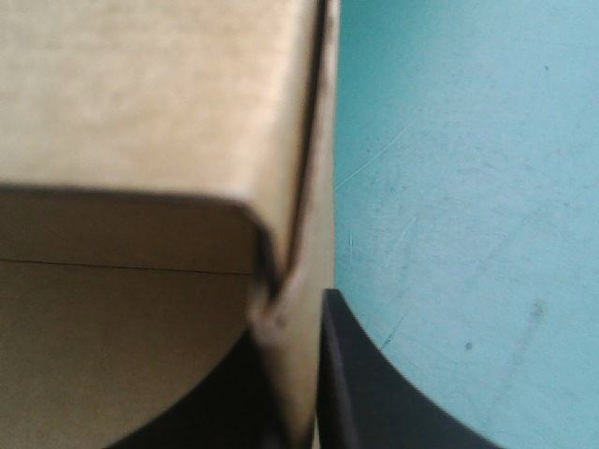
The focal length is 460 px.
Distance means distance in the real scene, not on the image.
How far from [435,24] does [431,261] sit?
159 mm

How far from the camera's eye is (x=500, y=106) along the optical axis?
0.271m

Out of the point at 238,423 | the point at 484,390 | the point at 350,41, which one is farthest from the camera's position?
the point at 350,41

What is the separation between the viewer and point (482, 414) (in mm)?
210

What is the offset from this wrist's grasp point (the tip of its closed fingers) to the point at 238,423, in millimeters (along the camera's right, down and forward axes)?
(-10, -2, -58)

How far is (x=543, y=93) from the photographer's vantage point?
10.66 inches

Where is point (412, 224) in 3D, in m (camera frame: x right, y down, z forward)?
(0.061, 0.012, 0.249)

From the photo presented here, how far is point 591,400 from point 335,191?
155mm

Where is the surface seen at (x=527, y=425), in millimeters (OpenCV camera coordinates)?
(101, 98, 206)

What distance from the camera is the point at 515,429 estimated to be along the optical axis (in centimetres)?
20.6

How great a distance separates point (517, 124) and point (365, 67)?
0.316ft

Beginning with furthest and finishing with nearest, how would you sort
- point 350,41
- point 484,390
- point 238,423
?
point 350,41 → point 484,390 → point 238,423

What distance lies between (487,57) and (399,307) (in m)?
0.164

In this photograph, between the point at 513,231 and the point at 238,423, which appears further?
the point at 513,231

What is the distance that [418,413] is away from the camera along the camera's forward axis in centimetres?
6.9

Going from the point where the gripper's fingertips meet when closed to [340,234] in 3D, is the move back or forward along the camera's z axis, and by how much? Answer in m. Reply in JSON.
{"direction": "forward", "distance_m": 0.129}

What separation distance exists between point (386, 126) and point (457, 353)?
131 millimetres

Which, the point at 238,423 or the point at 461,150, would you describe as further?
the point at 461,150

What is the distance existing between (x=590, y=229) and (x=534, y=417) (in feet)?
0.318

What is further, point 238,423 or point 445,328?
point 445,328

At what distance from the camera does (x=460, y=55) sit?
0.288m

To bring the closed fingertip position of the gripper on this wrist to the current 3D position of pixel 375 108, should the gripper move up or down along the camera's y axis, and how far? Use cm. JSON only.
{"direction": "up", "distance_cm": 8.9}

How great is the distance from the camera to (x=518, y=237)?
23.9 centimetres

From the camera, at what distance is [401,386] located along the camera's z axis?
0.254ft

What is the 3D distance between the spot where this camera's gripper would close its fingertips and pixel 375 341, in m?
0.116

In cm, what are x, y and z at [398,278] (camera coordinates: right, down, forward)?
(5.1, 3.9, 23.8)

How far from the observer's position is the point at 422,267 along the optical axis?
9.40 inches
